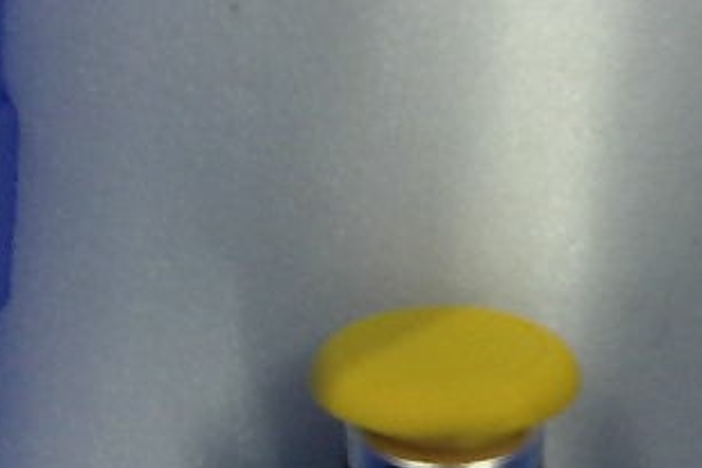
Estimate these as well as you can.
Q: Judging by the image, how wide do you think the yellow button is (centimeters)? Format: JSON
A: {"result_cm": 4}
